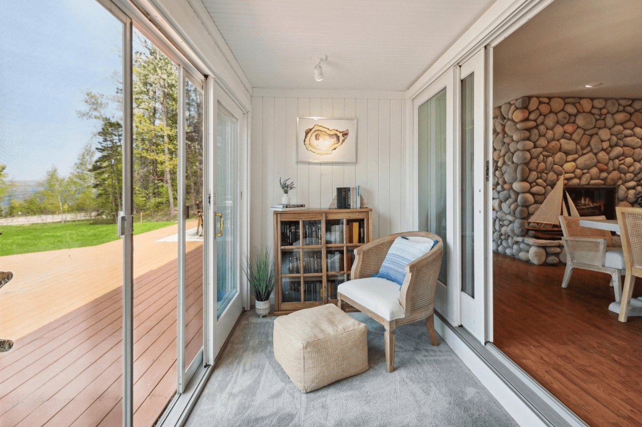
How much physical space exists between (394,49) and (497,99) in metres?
3.20

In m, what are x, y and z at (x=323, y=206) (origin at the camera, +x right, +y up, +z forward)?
(0.03, 0.08, 3.49)

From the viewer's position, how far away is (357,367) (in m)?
2.08

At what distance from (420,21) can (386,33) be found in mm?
245

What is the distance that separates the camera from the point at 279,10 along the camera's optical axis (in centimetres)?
194

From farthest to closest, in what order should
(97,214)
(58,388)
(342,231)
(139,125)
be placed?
(342,231), (139,125), (97,214), (58,388)

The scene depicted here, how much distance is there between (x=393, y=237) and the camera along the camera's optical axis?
9.63 ft

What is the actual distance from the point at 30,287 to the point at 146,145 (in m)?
0.83

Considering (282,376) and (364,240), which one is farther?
(364,240)

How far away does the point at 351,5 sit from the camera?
6.25ft

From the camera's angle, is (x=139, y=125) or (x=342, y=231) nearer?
(x=139, y=125)

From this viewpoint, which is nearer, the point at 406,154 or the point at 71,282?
the point at 71,282

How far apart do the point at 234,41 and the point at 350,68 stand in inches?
40.8

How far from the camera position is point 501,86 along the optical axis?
414cm

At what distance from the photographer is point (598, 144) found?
4.86 metres

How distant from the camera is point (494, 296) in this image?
11.1 feet

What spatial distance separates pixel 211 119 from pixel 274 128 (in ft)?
4.38

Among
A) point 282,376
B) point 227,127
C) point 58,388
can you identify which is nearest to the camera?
point 58,388

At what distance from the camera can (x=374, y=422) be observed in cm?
167

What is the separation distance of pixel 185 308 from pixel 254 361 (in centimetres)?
70

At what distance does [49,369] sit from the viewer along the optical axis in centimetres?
93

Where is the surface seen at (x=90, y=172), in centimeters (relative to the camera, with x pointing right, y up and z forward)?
(-80, 14, 110)

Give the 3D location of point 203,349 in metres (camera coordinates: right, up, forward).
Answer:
(-0.80, -0.93, 2.17)
